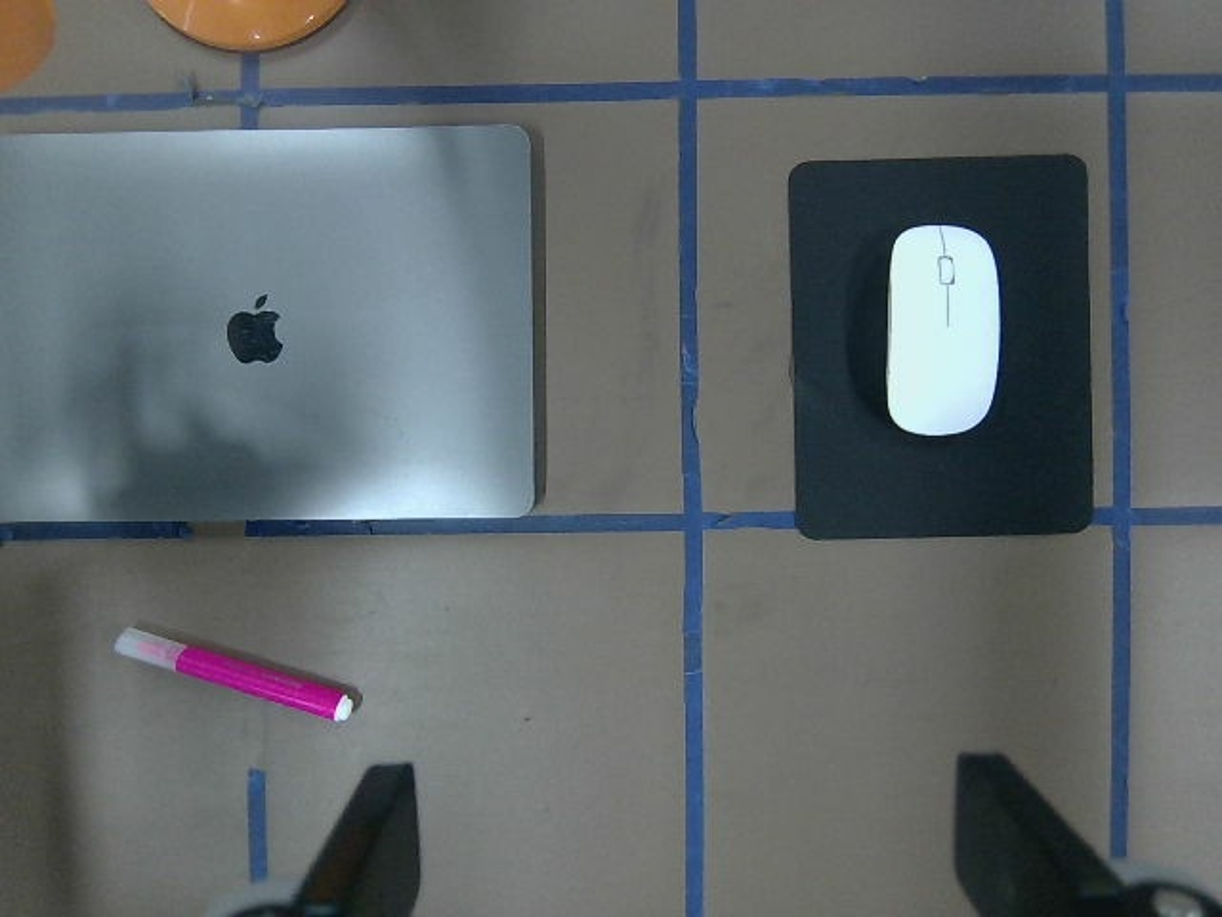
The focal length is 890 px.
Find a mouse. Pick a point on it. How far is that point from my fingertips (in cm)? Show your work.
Where the fingertips would meet: at (680, 778), depth ≈ 16.0 cm
Mouse: at (944, 300), depth ≈ 46.6 cm
Ahead = object depth - fingertip depth = 46.6 - 16.0 = 30.6 cm
Right of the fingertips ≈ 16.1 cm
Down from the fingertips ≈ -14.0 cm
Distance = √(ahead² + right² + down²) = √(30.6² + 16.1² + (-14.0)²) = 37.3 cm
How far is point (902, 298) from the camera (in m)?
0.467
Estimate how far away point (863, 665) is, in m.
0.496
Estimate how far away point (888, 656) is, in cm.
49.5
